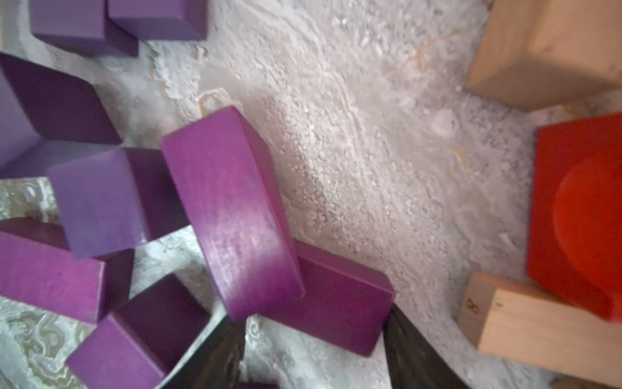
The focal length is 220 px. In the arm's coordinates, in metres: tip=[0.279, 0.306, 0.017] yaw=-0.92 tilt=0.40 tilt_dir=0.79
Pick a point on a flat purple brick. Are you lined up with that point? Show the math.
Flat purple brick: pixel (336, 303)
Going straight down, the gripper lands at: (312, 315)
Error right in the image ≈ 0.010 m
Error up in the image ≈ 0.010 m
Image right, in the arm's axes = (cos(yaw), sin(yaw)) = (cos(-0.92), sin(-0.92)) = (0.606, -0.796)
Image up, in the arm's axes = (-sin(yaw), cos(yaw)) = (0.796, 0.606)
Move = error right * image right + error up * image up = 0.010 * (0.606, -0.796) + 0.010 * (0.796, 0.606) = (0.014, -0.002) m
Goal = tip + move = (0.279, 0.306) + (0.014, -0.002) = (0.293, 0.304) m
Length of the move = sqrt(0.014^2 + (-0.002)^2) = 0.014 m
Lined up (within 0.02 m)? 0.014 < 0.02, so yes
